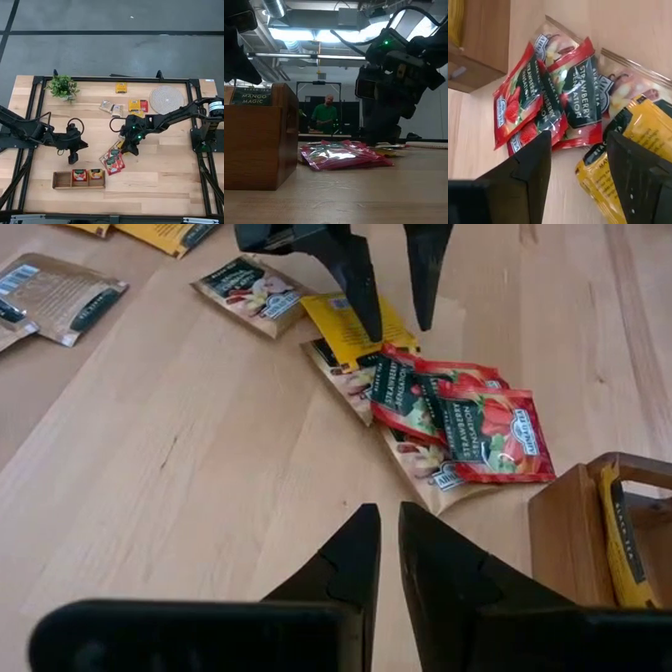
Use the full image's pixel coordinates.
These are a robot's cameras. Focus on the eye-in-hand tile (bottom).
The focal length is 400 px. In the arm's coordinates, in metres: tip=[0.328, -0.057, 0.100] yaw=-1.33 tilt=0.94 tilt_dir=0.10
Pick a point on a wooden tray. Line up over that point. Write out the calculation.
Wooden tray: pixel (567, 523)
Spot straight below the gripper: (319, 607)
Error right in the image ≈ 0.119 m
Error up in the image ≈ 0.038 m
Image right, in the arm's axes = (cos(yaw), sin(yaw)) = (cos(-1.33), sin(-1.33)) = (0.238, -0.971)
Image up, in the arm's axes = (-sin(yaw), cos(yaw)) = (0.971, 0.238)
Move = error right · image right + error up · image up = 0.119 · (0.238, -0.971) + 0.038 · (0.971, 0.238) = (0.065, -0.107) m
Target = tip + move = (0.328, -0.057) + (0.065, -0.107) = (0.393, -0.164) m
Length of the move = √(0.065² + (-0.107)²) = 0.125 m
Lined up before moving (within 0.02 m)? 0.125 ≥ 0.02, so no
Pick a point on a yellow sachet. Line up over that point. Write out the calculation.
Yellow sachet: pixel (339, 315)
Spot straight below the gripper: (319, 607)
Error right in the image ≈ 0.006 m
Error up in the image ≈ 0.196 m
Image right, in the arm's axes = (cos(yaw), sin(yaw)) = (cos(-1.33), sin(-1.33)) = (0.238, -0.971)
Image up, in the arm's axes = (-sin(yaw), cos(yaw)) = (0.971, 0.238)
Move = error right · image right + error up · image up = 0.006 · (0.238, -0.971) + 0.196 · (0.971, 0.238) = (0.192, 0.041) m
Target = tip + move = (0.328, -0.057) + (0.192, 0.041) = (0.520, -0.016) m
Length of the move = √(0.192² + 0.041²) = 0.196 m
Lined up before moving (within 0.02 m)? 0.196 ≥ 0.02, so no
